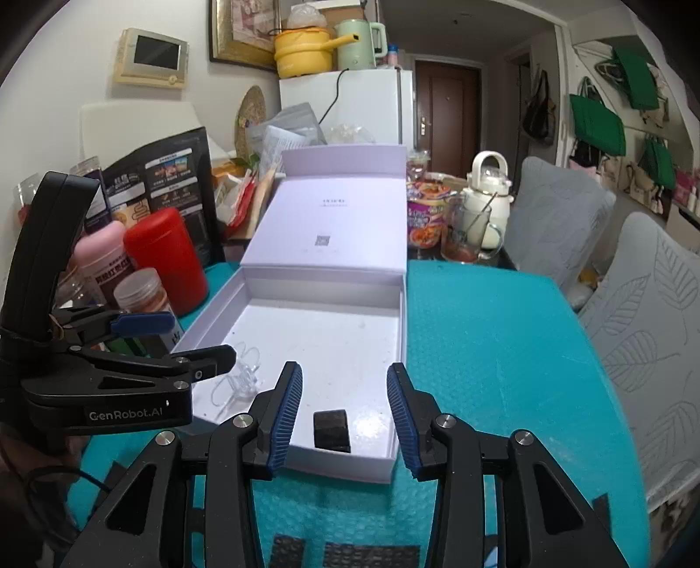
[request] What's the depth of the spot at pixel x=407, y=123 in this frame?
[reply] It's roughly 82.2 centimeters from the lens.
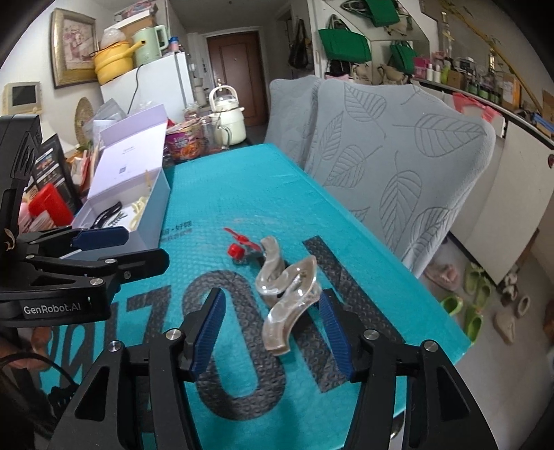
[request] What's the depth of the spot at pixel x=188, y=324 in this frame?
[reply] It's roughly 8.4 centimeters from the lens.
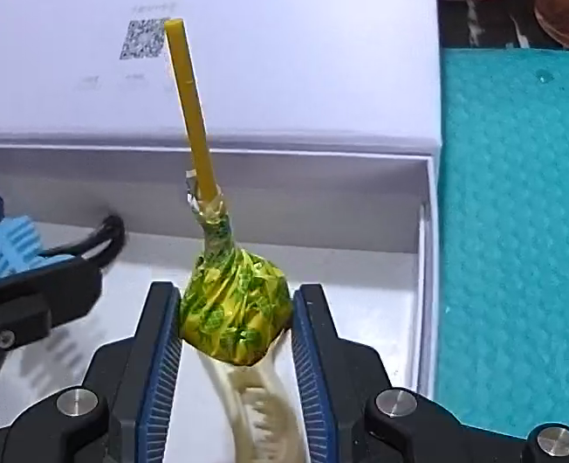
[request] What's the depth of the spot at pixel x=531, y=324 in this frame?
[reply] It's roughly 18.1 centimeters from the lens.
